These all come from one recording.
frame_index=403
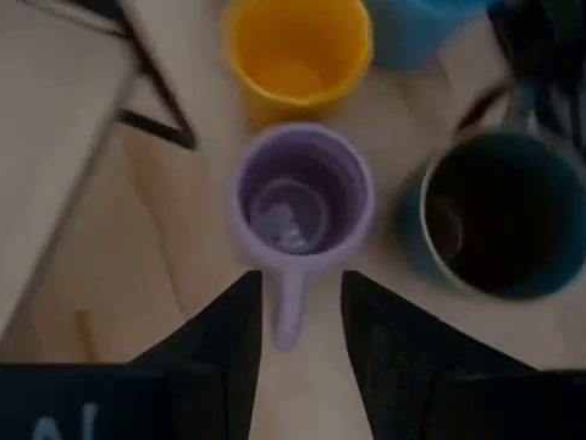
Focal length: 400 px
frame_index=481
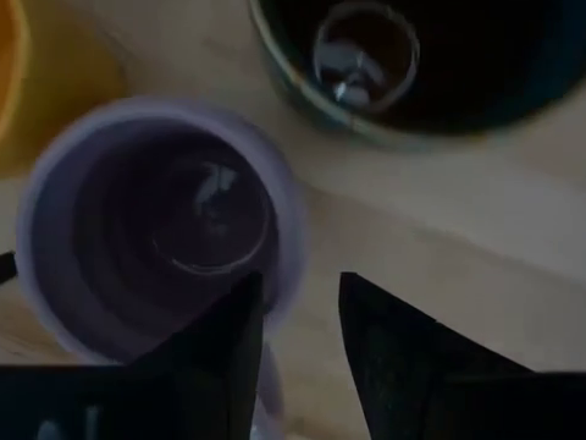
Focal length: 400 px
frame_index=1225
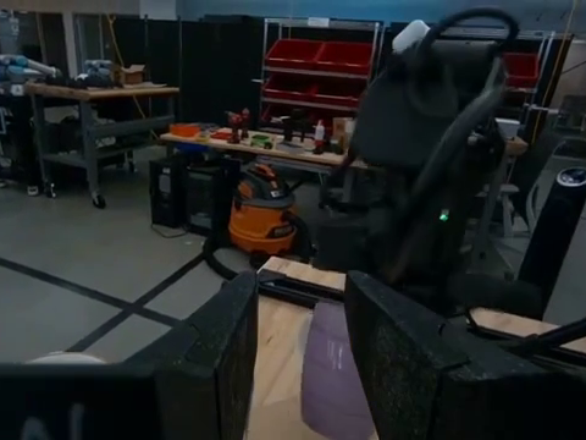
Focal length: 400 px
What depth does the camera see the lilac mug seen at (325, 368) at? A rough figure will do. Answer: About 0.32 meters.
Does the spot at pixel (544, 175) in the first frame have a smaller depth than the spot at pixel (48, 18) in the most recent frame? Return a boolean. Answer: True
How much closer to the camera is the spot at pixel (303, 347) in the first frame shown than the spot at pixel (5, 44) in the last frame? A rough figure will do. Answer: 4.82 meters.
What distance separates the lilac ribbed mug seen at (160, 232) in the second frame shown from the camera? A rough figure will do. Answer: About 0.19 meters.
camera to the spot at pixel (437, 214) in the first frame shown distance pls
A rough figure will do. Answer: About 0.33 meters.
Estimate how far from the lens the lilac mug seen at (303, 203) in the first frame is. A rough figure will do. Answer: About 0.30 meters.
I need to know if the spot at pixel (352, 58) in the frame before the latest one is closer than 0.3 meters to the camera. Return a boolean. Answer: True
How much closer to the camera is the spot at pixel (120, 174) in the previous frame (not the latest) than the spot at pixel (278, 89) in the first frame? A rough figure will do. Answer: 0.17 meters.
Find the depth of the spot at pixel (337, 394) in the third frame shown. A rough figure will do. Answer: About 0.31 meters.
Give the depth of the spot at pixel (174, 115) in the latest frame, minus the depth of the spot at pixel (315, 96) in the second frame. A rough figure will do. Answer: 4.87 meters.
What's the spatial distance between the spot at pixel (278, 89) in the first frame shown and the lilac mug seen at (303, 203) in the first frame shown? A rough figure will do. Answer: About 0.10 meters.
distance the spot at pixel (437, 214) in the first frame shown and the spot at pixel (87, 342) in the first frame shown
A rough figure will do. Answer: About 0.29 meters.
